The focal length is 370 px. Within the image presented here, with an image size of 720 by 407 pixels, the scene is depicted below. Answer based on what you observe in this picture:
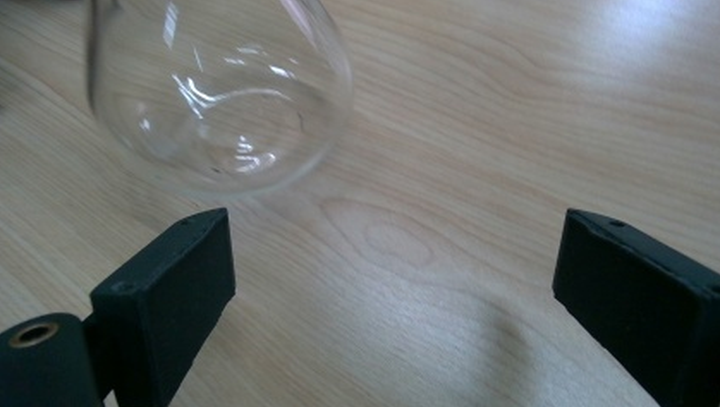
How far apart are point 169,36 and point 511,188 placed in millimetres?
190

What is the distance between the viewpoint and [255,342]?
114 mm

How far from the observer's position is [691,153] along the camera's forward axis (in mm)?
151

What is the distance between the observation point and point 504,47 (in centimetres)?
19.0

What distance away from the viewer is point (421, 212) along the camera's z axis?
0.453 feet

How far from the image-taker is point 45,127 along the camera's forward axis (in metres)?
0.164

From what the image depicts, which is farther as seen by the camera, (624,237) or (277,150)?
(277,150)

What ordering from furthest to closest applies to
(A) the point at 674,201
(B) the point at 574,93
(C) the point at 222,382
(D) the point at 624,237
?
(B) the point at 574,93, (A) the point at 674,201, (C) the point at 222,382, (D) the point at 624,237

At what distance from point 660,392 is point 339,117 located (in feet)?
0.448

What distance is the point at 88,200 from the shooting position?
142 millimetres

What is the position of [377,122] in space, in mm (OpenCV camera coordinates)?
(7, -35, 163)

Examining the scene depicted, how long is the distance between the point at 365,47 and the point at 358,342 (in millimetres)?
146

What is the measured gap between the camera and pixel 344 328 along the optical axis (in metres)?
0.116

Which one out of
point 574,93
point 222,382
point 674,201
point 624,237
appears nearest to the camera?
point 624,237

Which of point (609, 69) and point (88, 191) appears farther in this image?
point (609, 69)

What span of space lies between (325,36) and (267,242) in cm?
12.2

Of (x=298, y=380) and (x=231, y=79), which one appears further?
(x=231, y=79)

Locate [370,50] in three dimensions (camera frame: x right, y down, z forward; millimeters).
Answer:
(5, -78, 190)

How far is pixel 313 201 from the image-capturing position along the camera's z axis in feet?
0.464

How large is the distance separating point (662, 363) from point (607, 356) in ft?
0.176

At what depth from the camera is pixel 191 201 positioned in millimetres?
141

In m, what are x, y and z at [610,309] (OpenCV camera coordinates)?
(0.051, 0.022, 0.075)

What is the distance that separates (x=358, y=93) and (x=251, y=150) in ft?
0.182
